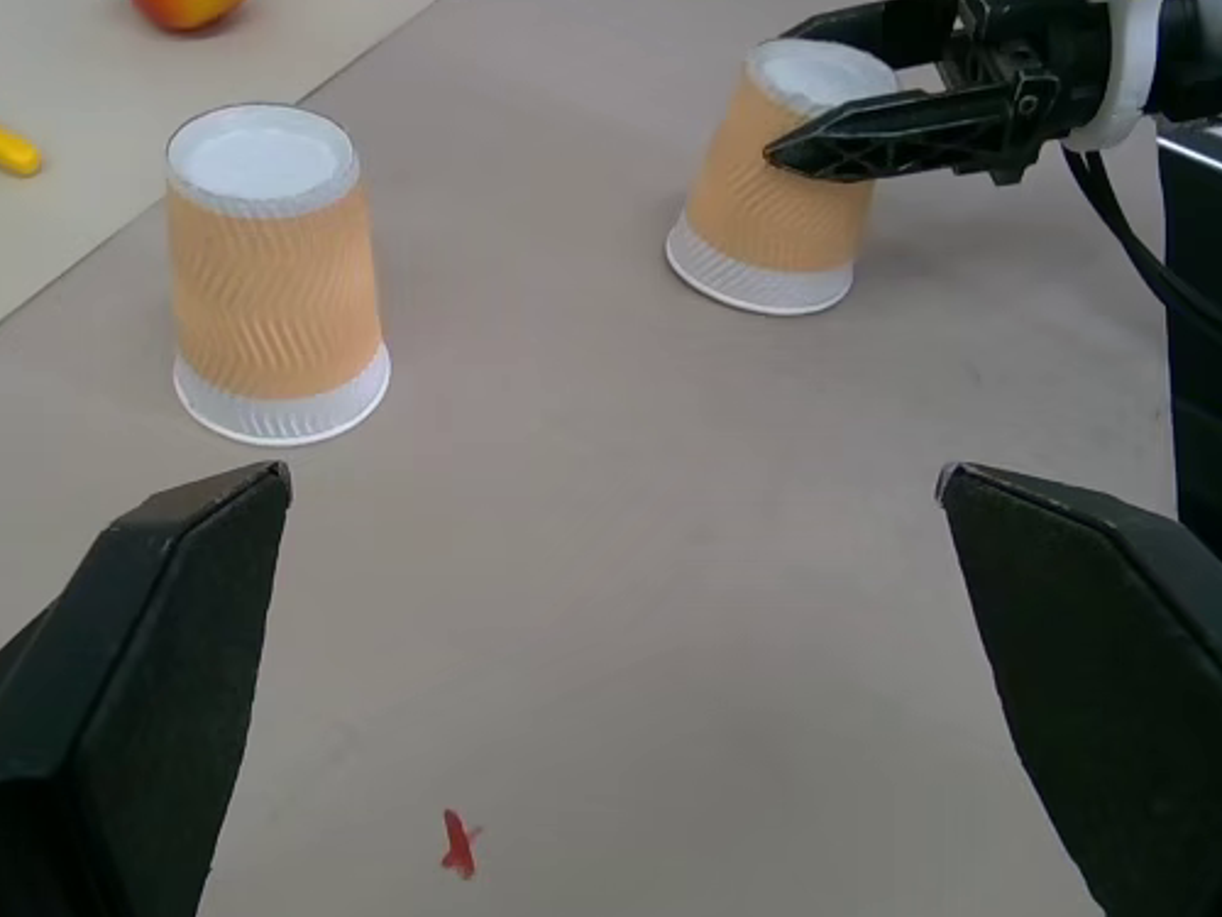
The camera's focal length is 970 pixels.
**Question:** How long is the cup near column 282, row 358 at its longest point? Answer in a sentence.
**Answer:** End to end, the cup near column 282, row 358 spans about 4.1 inches.

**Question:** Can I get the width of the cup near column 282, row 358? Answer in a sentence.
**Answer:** From the image, the width of the cup near column 282, row 358 is estimated at 2.2 inches.

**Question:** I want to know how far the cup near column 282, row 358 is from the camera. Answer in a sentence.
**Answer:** The picture puts the cup near column 282, row 358 at a depth of 11.4 inches.

